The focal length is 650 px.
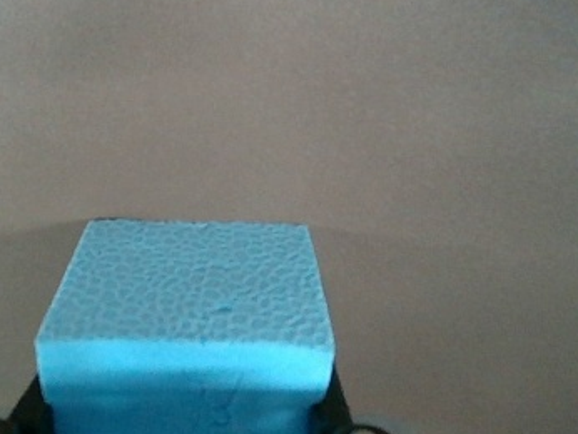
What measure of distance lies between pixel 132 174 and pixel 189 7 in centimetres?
4.7

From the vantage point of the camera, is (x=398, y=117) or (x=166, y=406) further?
(x=398, y=117)

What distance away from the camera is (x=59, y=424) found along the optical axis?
12.9 centimetres

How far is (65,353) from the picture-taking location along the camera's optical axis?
0.406 ft

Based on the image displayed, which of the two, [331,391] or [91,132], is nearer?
[331,391]

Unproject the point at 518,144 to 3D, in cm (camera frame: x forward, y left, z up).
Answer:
(17.1, -5.9, 1.9)

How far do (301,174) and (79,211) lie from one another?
6.1 centimetres

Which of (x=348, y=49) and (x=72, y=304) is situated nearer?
(x=72, y=304)

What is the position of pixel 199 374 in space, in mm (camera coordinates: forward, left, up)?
(127, 18, -30)

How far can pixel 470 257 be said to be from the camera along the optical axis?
0.186m

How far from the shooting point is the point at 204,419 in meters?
0.131

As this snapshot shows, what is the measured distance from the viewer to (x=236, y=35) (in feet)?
0.504

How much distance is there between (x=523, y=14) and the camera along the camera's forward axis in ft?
0.511

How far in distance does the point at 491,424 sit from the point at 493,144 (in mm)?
94

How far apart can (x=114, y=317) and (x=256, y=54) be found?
0.071m

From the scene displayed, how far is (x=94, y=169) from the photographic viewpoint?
167 millimetres

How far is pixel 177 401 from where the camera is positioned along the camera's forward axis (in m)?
0.129

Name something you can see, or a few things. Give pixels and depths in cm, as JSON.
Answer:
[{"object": "light blue foam cube", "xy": [189, 336], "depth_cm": 12.7}]
